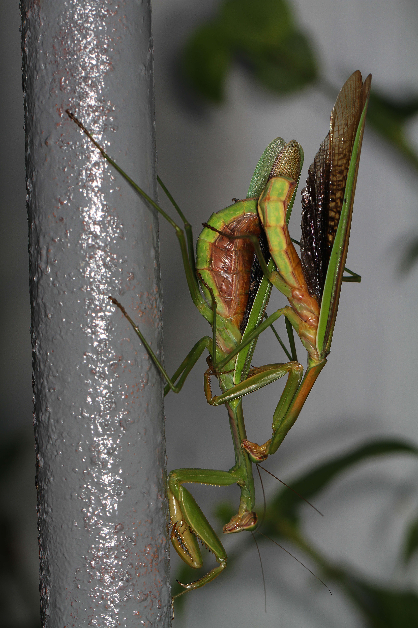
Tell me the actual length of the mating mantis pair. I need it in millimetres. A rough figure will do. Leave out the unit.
118
